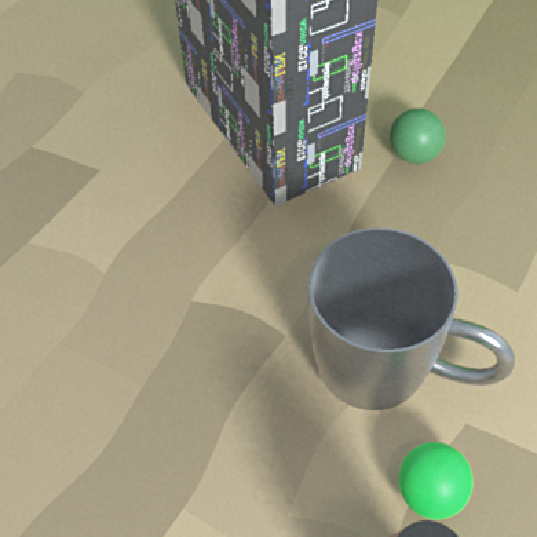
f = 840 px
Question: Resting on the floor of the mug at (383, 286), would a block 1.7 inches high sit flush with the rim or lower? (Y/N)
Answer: Y

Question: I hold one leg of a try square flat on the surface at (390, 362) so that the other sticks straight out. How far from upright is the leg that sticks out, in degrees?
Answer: 89

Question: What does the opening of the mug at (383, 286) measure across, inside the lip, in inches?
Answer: 3.1

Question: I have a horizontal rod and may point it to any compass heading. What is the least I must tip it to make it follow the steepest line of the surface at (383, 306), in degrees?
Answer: 80

